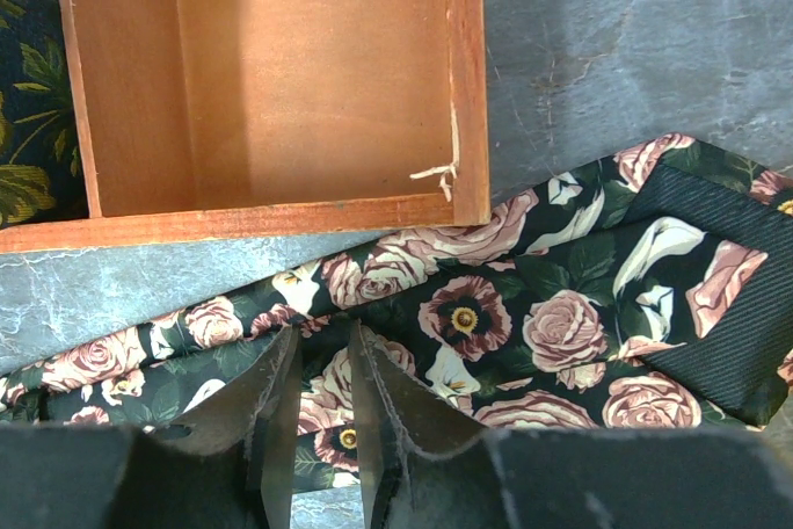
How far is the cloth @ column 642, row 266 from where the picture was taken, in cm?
12.6 cm
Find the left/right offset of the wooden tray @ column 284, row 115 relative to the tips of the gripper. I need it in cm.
left: 1.2 cm
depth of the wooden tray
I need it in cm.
14.7 cm
